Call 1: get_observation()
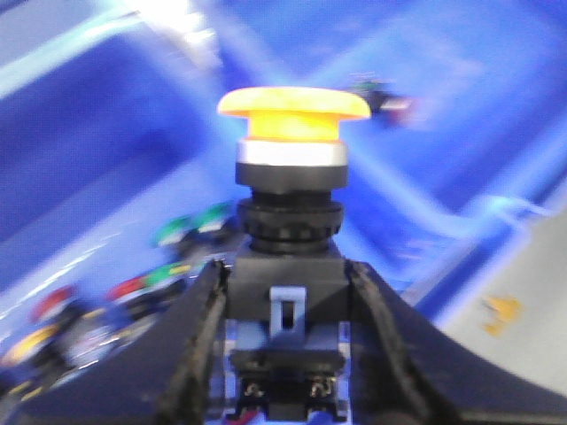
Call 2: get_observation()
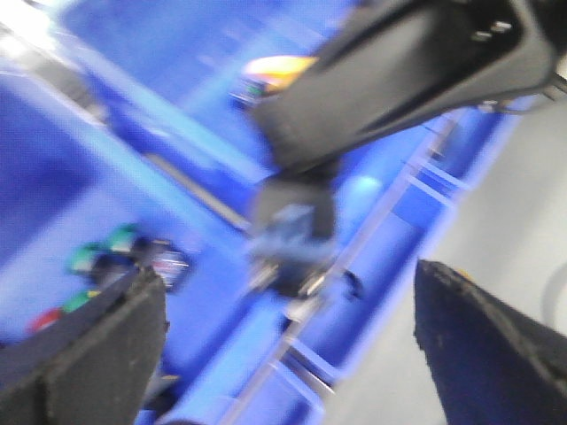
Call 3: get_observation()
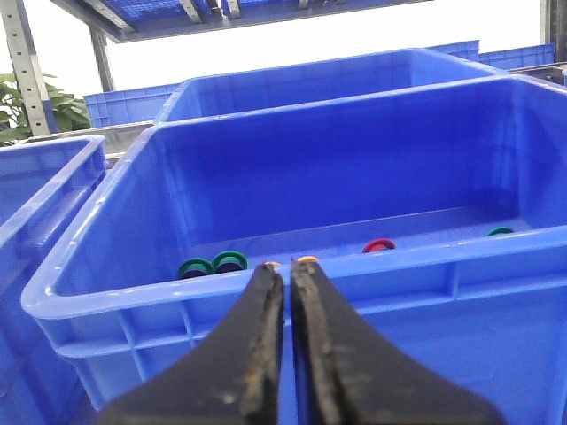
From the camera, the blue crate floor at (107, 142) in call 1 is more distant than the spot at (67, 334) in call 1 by 60 millimetres.
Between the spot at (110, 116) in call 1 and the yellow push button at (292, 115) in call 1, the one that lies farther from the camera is the spot at (110, 116) in call 1.
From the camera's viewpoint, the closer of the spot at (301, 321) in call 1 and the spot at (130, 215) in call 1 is the spot at (301, 321) in call 1.
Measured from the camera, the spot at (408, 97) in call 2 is 123 millimetres away.
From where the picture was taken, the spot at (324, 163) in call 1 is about 104 millimetres away.
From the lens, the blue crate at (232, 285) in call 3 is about 207 millimetres away.
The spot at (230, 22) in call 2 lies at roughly 595 millimetres from the camera.
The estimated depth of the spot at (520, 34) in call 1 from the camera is 566 millimetres.
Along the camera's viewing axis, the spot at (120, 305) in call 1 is 390 millimetres out.
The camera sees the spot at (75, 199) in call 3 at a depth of 377 millimetres.
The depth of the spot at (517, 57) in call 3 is 1864 millimetres.
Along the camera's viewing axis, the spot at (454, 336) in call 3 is 239 millimetres out.
